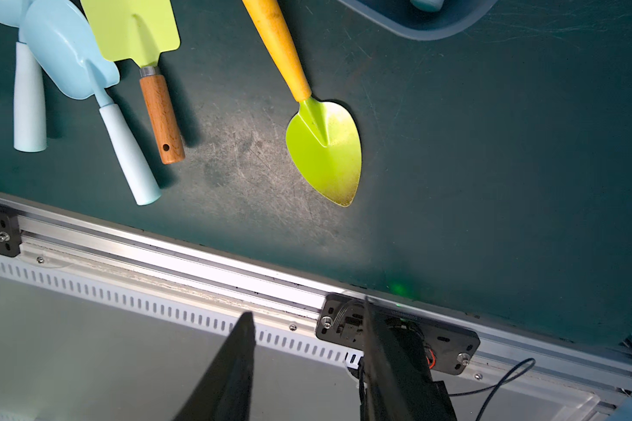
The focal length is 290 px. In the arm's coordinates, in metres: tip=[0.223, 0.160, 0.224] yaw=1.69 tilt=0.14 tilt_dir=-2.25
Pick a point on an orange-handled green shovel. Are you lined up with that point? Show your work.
Orange-handled green shovel: at (321, 133)
Going straight down, the gripper lands at: (330, 142)
Gap right in the picture ≈ -0.009 m
Gap up in the picture ≈ 0.009 m
Picture right, in the arm's axes = (cos(yaw), sin(yaw)) = (cos(1.69), sin(1.69)) = (-0.119, 0.993)
Picture up, in the arm's axes = (-sin(yaw), cos(yaw)) = (-0.993, -0.119)
Move = gap right × picture right + gap up × picture up = -0.009 × (-0.119, 0.993) + 0.009 × (-0.993, -0.119) = (-0.008, -0.010) m
Target = tip + move = (0.223, 0.160) + (-0.008, -0.010) = (0.215, 0.150) m
Distance to move = √((-0.008)² + (-0.010)²) = 0.013 m
Lined up (within 0.02 m)? 0.013 < 0.02, so yes
